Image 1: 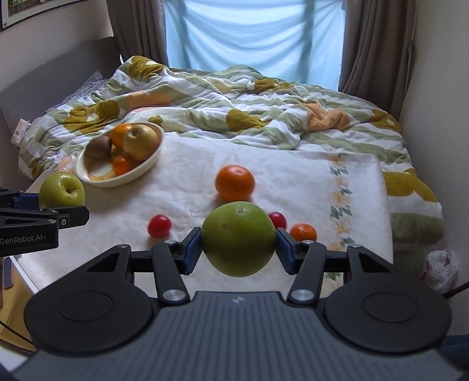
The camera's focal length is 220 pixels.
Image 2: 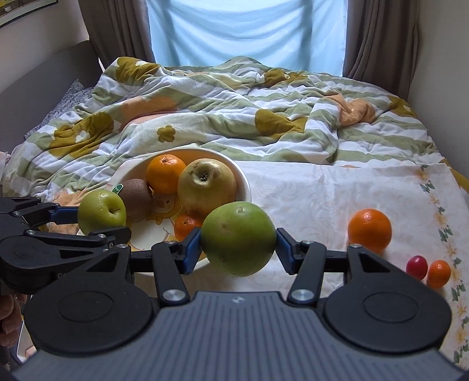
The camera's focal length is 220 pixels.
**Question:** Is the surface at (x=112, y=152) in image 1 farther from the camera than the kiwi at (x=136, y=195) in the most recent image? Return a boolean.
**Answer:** true

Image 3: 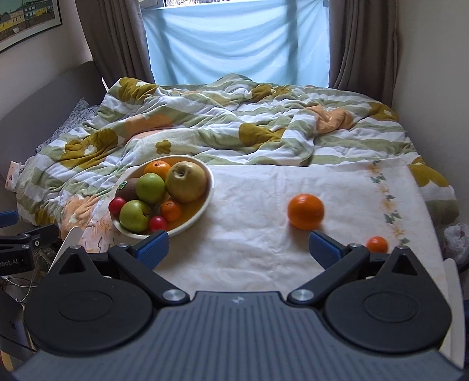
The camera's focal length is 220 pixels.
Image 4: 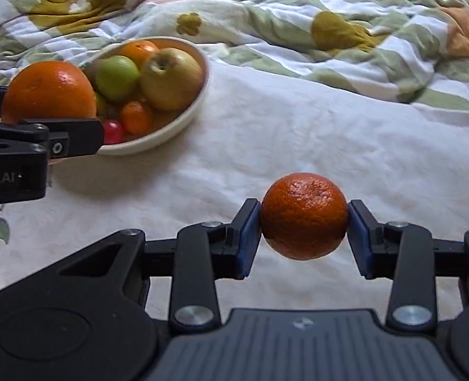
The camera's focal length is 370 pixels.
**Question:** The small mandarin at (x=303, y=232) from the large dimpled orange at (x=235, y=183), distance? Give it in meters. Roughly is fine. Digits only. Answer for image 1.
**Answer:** 0.11

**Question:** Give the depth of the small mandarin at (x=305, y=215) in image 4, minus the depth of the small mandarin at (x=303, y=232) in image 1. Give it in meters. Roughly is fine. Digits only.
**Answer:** -0.12

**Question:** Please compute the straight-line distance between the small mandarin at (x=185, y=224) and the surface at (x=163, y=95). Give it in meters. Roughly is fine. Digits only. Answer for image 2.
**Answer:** 0.71

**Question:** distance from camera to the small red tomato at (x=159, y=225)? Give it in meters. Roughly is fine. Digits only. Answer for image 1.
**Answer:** 0.27

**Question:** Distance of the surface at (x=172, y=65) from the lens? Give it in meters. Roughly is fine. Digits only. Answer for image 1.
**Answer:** 1.51

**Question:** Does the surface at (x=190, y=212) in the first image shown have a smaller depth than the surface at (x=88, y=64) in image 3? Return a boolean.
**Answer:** true

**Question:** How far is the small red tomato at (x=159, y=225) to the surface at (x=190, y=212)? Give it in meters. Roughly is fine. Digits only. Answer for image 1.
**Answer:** 0.05

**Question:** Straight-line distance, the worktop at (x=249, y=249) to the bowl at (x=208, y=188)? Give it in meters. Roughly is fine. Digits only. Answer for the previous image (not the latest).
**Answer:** 0.12

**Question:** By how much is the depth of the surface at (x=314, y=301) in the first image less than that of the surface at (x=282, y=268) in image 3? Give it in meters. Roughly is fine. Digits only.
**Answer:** 0.22

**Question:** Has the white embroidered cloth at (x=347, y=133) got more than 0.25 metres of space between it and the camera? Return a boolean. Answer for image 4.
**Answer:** true

